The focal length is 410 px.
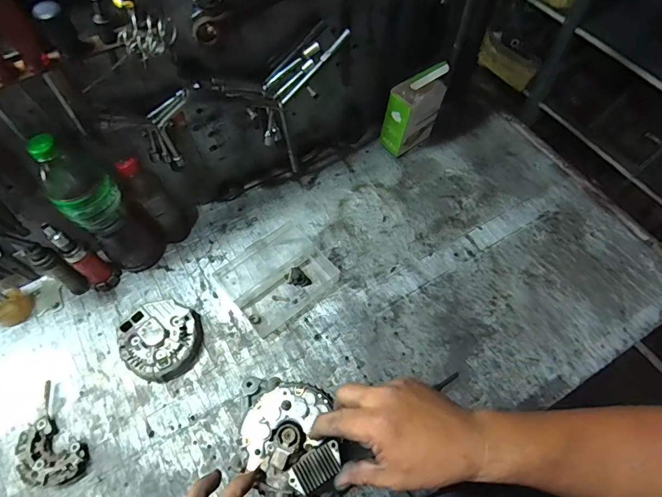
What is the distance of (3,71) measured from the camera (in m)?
0.400

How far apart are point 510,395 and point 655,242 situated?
38.3 centimetres

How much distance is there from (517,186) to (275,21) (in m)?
0.499

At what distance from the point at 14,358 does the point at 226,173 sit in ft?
1.415

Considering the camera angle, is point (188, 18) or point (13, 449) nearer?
point (188, 18)

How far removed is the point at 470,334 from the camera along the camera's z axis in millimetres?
624

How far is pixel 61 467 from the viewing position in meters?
0.536

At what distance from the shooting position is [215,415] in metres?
0.579

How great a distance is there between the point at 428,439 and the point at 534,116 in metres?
1.568

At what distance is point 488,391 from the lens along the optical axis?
58.4 cm

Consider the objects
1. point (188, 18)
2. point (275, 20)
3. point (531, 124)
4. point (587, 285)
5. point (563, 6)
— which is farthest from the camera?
point (531, 124)

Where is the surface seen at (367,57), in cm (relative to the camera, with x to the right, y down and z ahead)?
(5.8, -30.9, 66.7)

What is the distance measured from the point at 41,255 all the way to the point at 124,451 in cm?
29.7

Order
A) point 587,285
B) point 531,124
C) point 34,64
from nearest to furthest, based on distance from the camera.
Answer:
point 34,64 → point 587,285 → point 531,124

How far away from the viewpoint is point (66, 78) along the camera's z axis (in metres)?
0.445

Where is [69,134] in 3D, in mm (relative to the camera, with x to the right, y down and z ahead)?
(-318, -138, 502)

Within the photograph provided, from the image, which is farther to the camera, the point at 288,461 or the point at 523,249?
the point at 523,249

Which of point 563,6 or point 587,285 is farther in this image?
point 563,6

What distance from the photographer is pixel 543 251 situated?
2.268 ft

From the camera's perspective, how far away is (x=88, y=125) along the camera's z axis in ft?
1.653

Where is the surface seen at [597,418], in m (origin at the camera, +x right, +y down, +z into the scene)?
(0.233, 0.149, 0.361)

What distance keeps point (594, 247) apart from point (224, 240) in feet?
2.063

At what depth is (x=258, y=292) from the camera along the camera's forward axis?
0.667 metres
